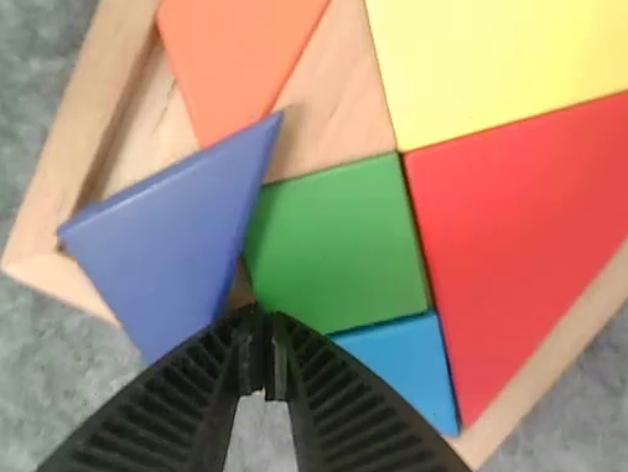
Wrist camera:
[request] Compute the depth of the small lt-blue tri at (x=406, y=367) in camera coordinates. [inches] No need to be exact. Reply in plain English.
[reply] Looking through the camera, the small lt-blue tri at (x=406, y=367) is about 5 inches away.
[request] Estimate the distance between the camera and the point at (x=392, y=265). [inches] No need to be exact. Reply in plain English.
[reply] From the lens, the point at (x=392, y=265) is about 5 inches away.
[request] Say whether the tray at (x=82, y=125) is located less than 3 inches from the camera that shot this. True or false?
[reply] false
